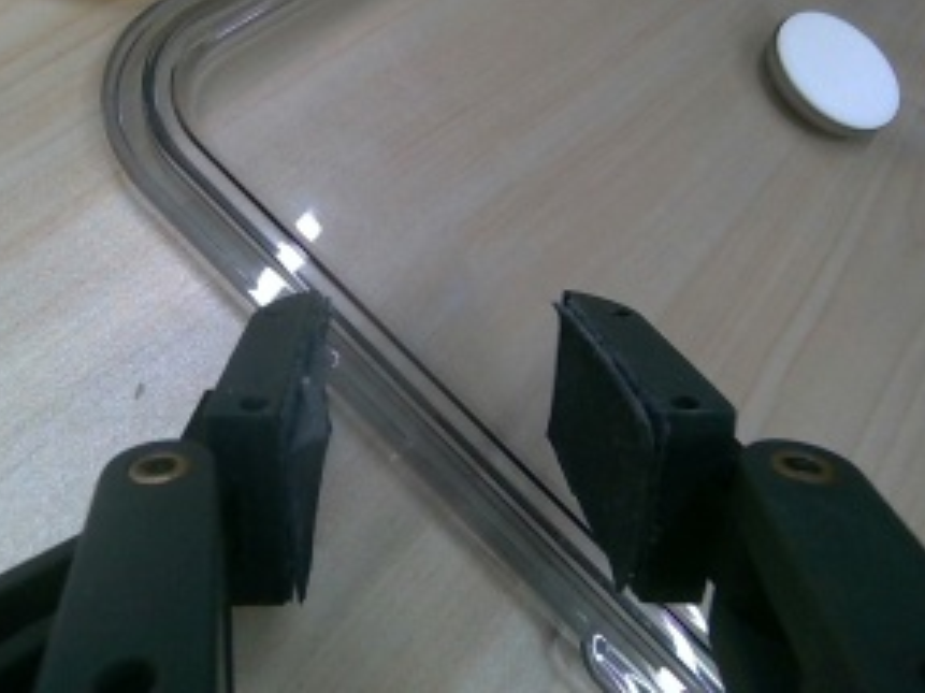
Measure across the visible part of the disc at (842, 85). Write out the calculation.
Actual size: about 3.6 cm
Edges: (779, 22), (884, 127)
Size in the image = sqrt((884 - 779)^2 + (127 - 22)^2) = 148 px
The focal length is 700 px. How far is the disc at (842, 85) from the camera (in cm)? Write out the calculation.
Depth = focal length * actual size / size in the image = 700 * 3.6 / 148 = 17.0 cm
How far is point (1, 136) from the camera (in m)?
0.115
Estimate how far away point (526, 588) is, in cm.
10.9
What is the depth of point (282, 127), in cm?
13.0
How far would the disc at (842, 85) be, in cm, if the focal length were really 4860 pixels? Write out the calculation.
Depth = focal length * actual size / size in the image = 4860 * 3.6 / 148 = 118.2 cm
